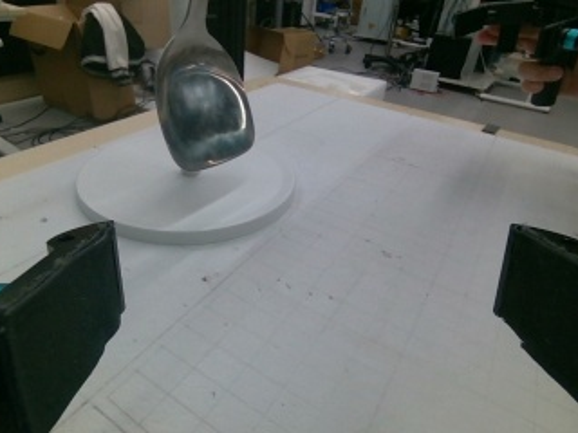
Checking the spoon at (x=205, y=107) against the surface at (x=18, y=177), the farther from the camera turns out to be the surface at (x=18, y=177).
The difference in camera distance, the surface at (x=392, y=289) minus the surface at (x=293, y=331), is 41 millimeters.
The surface at (x=38, y=257) lies at roughly 276 millimeters from the camera.
Checking the surface at (x=472, y=316) against the surface at (x=400, y=40), the one with less depth is the surface at (x=472, y=316).
The estimated distance from the spoon at (x=205, y=107) to the surface at (x=472, y=316) is 233 millimeters.
Between the surface at (x=392, y=289) and the surface at (x=38, y=257), the distance is 259 millimeters.
The camera sees the surface at (x=64, y=374) at a depth of 63 millimeters.
The Euclidean distance from the surface at (x=293, y=331) to the surface at (x=18, y=177) measures 311 millimeters.
